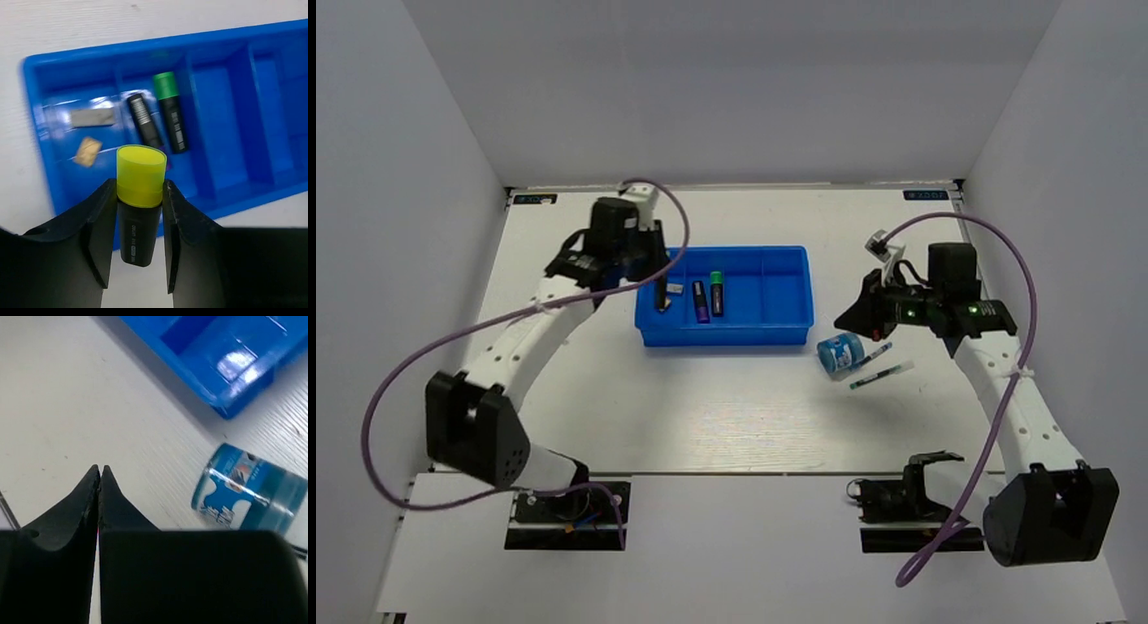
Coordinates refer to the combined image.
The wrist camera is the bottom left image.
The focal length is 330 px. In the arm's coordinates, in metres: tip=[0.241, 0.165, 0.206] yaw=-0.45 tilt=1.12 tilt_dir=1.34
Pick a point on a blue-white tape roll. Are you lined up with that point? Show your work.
Blue-white tape roll: pixel (250, 499)
Going straight down, the gripper lands at: (190, 487)
Offset right in the picture: about 0.057 m
Offset up in the picture: about -0.012 m
Picture right, in the arm's axes = (cos(yaw), sin(yaw)) = (cos(-0.45), sin(-0.45)) = (0.900, -0.435)
Picture up, in the arm's axes = (-sin(yaw), cos(yaw)) = (0.435, 0.900)
Move = offset right * picture right + offset up * picture up = 0.057 * (0.900, -0.435) + (-0.012) * (0.435, 0.900) = (0.046, -0.036) m
New position = tip + move = (0.241, 0.165) + (0.046, -0.036) = (0.287, 0.129) m
Distance to move = sqrt(0.046^2 + (-0.036)^2) = 0.058 m
Lined up (within 0.02 m)? 0.058 >= 0.02, so no
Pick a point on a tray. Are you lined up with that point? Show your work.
Tray: pixel (199, 387)
Going straight down, the gripper lands at: (190, 487)
Offset right in the picture: about 0.027 m
Offset up in the picture: about 0.070 m
Picture right, in the arm's axes = (cos(yaw), sin(yaw)) = (cos(-0.45), sin(-0.45)) = (0.900, -0.435)
Picture up, in the arm's axes = (-sin(yaw), cos(yaw)) = (0.435, 0.900)
Move = offset right * picture right + offset up * picture up = 0.027 * (0.900, -0.435) + 0.070 * (0.435, 0.900) = (0.055, 0.051) m
New position = tip + move = (0.241, 0.165) + (0.055, 0.051) = (0.296, 0.216) m
Distance to move = sqrt(0.055^2 + 0.051^2) = 0.075 m
Lined up (within 0.02 m)? 0.075 >= 0.02, so no
